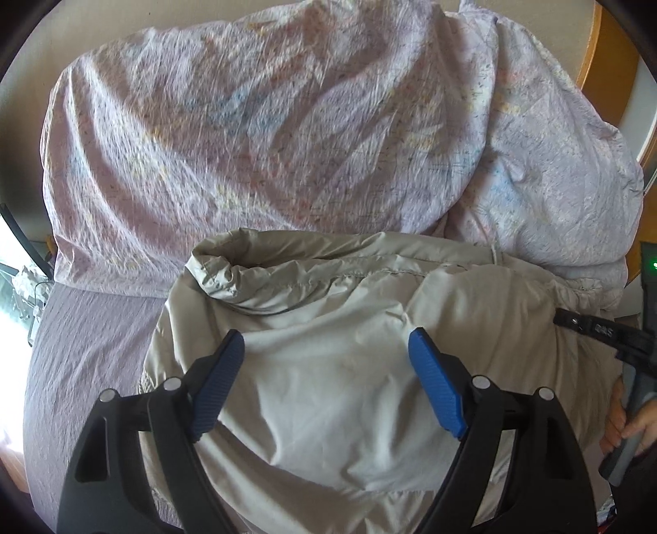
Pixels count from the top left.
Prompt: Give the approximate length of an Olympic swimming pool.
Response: 50 metres

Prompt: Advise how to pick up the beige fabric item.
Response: Pinch a raised fold firmly and lift slowly so the loose fabric doesn't snag or slip.

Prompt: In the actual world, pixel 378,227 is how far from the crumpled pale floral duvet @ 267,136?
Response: 19.6 centimeters

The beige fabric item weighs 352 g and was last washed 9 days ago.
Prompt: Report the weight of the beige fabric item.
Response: 352 g

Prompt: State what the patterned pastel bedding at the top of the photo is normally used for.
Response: It is normally used to cover someone and keep them warm in bed.

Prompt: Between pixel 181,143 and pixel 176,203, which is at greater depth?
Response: pixel 176,203

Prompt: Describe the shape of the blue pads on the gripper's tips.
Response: Elongated, with rounded ends

